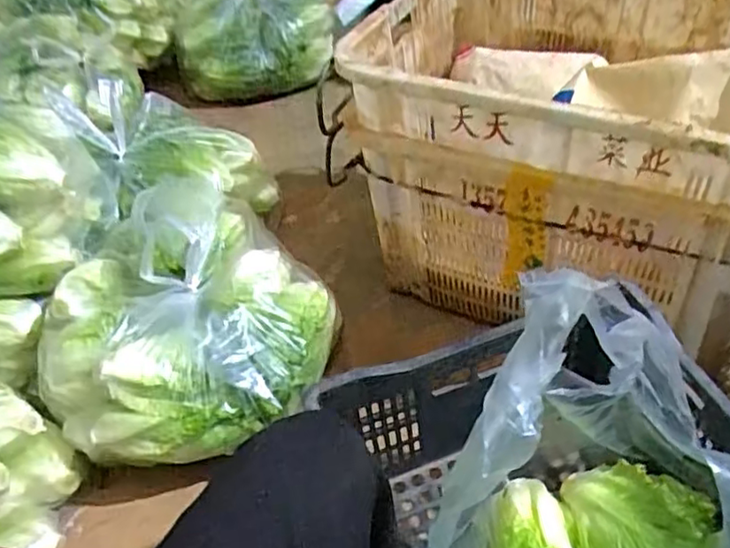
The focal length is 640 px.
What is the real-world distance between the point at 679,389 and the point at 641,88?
1.879ft

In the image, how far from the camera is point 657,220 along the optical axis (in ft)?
2.678

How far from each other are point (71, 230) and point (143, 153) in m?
0.228

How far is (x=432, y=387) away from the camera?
721mm

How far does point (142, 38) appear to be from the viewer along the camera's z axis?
175.5cm

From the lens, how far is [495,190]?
90.5cm

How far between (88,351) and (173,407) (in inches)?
5.30

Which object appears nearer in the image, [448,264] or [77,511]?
[77,511]

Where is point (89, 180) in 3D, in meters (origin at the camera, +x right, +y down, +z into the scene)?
(-0.459, -0.154, 1.150)

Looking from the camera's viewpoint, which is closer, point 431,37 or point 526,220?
point 526,220

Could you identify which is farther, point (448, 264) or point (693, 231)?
point (448, 264)

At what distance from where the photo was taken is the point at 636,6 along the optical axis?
1.069 metres

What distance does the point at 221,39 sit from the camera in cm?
155.7

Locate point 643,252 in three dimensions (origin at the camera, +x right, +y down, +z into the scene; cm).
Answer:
(38.5, -3.0, 86.5)

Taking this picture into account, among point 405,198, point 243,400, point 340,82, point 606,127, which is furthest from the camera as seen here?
point 340,82

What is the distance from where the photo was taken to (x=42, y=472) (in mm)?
894

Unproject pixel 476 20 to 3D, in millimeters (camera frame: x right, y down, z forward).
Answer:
(211, -468, 1231)

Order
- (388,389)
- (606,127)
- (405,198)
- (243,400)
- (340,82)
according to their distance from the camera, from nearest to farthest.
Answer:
1. (388,389)
2. (606,127)
3. (243,400)
4. (405,198)
5. (340,82)

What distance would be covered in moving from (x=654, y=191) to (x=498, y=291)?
1.062 feet

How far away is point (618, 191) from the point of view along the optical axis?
0.816 m

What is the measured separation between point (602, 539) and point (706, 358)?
39.7cm

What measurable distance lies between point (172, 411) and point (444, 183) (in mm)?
493

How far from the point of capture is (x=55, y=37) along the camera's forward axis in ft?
4.793
